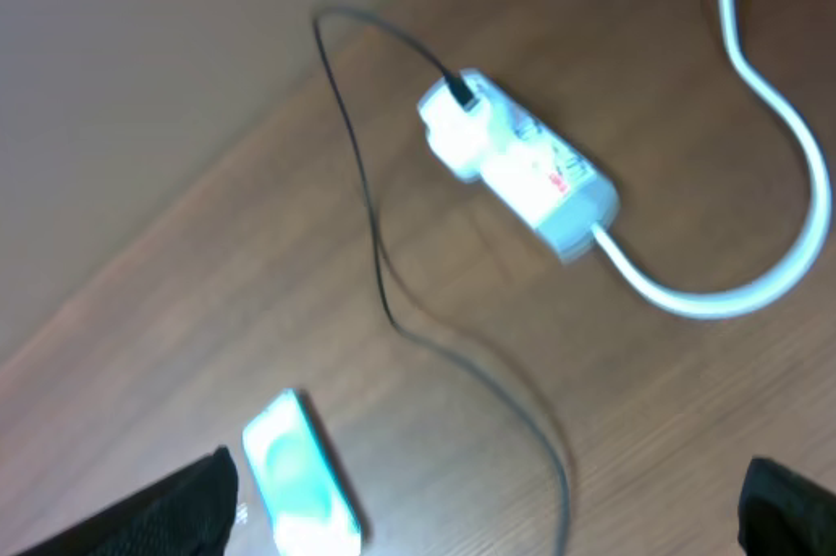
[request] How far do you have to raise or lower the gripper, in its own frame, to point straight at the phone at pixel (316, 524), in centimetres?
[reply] 26.7 centimetres down
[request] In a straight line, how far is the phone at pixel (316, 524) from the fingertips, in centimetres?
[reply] 37.4 centimetres
